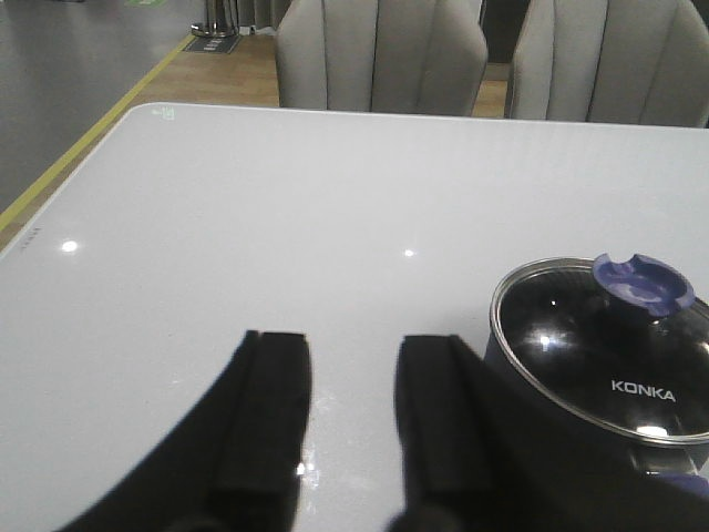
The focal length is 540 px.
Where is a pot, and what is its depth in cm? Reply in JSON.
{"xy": [596, 390], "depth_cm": 32.8}
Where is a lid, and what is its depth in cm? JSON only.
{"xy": [606, 337], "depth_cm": 35.4}
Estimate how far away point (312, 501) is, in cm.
35.8
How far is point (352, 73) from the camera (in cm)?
132.1
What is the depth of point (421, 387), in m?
0.099
